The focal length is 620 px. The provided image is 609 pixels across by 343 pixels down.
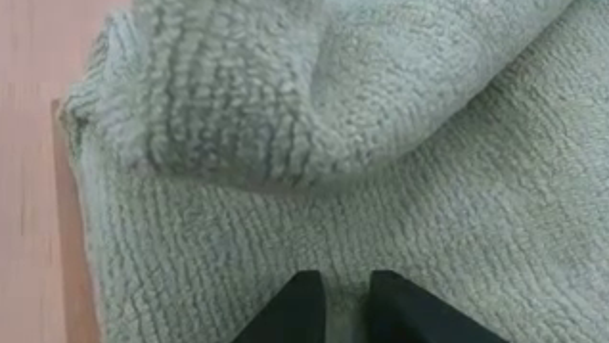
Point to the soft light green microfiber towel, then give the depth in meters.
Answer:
(475, 202), 0.121 meters

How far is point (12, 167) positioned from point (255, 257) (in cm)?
6.8

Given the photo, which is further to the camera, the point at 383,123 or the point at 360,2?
the point at 360,2

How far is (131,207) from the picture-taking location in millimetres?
122

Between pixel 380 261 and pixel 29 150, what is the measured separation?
0.293ft

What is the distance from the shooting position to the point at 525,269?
0.111m

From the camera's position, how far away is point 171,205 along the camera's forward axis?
12.2cm

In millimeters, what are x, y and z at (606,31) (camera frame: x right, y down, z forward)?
(72, -33, 151)

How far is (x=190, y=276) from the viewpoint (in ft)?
0.369

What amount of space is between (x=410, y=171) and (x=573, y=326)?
0.042 metres

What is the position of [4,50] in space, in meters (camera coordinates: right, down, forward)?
(-0.087, -0.035, 0.178)

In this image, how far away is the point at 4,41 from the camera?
18.1cm

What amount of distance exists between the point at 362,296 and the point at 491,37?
0.061 m

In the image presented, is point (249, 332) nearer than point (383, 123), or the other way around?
point (249, 332)

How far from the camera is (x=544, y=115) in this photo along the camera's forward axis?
13.4 cm

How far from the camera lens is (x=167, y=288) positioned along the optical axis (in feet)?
0.366

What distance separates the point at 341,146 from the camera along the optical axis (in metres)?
0.107

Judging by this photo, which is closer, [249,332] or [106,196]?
[249,332]
